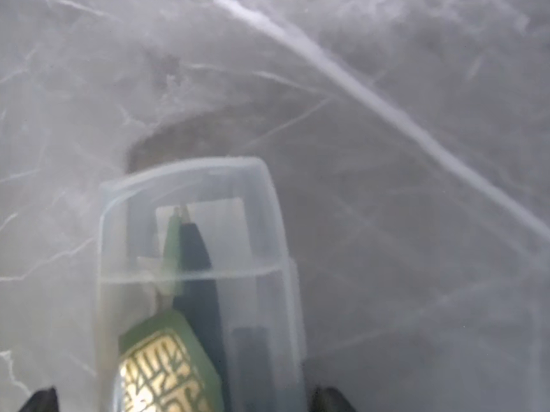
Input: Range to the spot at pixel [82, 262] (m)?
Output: 0.103 metres.
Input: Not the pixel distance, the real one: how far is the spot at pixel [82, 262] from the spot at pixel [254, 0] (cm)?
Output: 7.2 centimetres.
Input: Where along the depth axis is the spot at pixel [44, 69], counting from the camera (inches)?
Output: 4.0 inches.
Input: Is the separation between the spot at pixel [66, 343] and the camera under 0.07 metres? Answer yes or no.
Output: No.
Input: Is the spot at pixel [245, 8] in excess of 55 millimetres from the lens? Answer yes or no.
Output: Yes.
